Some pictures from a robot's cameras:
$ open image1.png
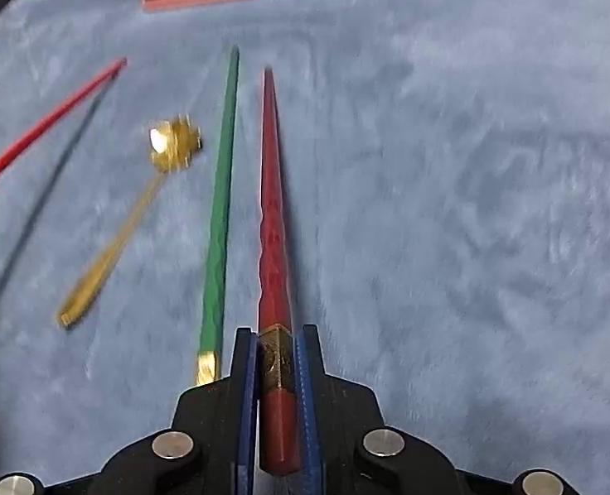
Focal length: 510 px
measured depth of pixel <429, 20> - 0.295 m.
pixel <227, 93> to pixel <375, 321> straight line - 0.162 m.
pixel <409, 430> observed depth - 0.163 m.
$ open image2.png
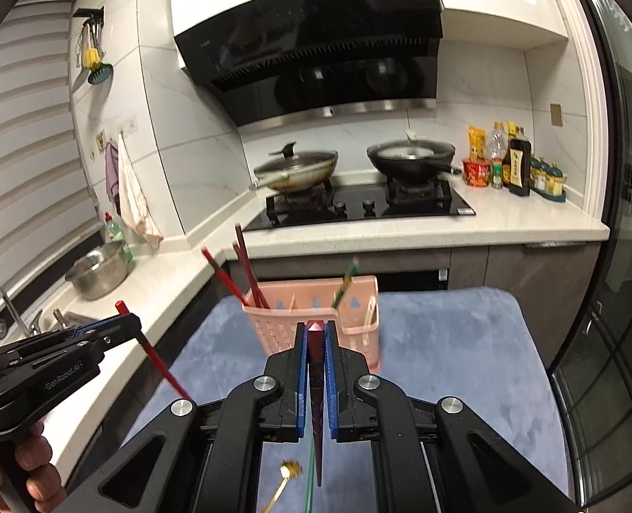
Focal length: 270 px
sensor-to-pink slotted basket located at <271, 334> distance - 0.378 m.
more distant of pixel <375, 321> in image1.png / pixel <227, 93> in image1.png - Pixel <227, 93> in image1.png.
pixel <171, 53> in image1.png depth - 0.319 m.
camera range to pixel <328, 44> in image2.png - 0.671 m.
